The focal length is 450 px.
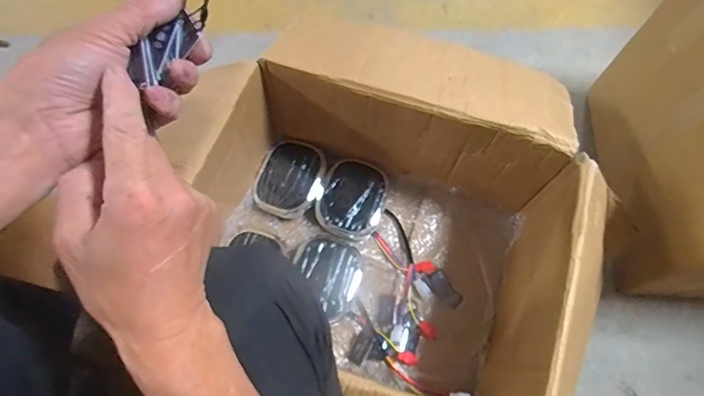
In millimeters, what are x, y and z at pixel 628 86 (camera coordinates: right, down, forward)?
(459, -185, 749)

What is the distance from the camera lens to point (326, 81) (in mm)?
611

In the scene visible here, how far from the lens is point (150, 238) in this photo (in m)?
0.239

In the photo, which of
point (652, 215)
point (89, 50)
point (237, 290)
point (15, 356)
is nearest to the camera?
point (89, 50)

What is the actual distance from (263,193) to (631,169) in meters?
0.615

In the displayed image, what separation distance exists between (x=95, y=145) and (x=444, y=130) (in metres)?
0.467

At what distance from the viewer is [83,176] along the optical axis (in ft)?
0.829

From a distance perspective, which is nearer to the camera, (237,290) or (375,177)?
(237,290)

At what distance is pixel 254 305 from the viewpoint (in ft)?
1.027

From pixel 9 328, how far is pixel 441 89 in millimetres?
531

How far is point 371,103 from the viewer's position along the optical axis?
622 millimetres

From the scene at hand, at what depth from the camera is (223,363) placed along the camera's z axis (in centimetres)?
27.8

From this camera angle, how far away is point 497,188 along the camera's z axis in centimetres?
74.6

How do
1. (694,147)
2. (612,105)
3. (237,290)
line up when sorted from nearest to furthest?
(237,290)
(694,147)
(612,105)

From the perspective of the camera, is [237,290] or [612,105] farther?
[612,105]

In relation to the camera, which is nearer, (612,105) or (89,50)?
(89,50)

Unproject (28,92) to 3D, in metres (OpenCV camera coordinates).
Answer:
(-0.168, -0.055, 0.235)

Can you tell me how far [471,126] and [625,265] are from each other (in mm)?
383

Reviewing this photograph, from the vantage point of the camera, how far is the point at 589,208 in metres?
0.561

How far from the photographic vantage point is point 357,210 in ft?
2.462

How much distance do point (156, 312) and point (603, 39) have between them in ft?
3.377

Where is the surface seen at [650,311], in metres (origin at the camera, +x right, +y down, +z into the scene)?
(0.485, 0.184, 0.733)

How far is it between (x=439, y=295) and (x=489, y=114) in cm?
29.9
